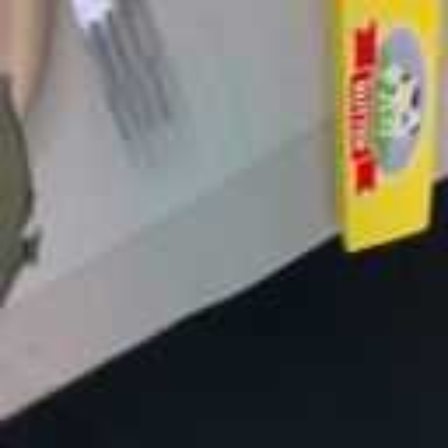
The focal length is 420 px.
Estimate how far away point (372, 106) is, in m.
0.159
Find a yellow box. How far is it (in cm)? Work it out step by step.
Position in the image: (386, 50)
Edge pixels: (337, 126), (432, 126)
Size in the image = 432 − 337 = 95 px
True size ≈ 3.5 cm
Distance from the camera = focal length × true size ÷ size in the image = 420 × 3.5 ÷ 95 = 15.5 cm
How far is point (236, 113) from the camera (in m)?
0.164
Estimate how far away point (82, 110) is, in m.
0.167
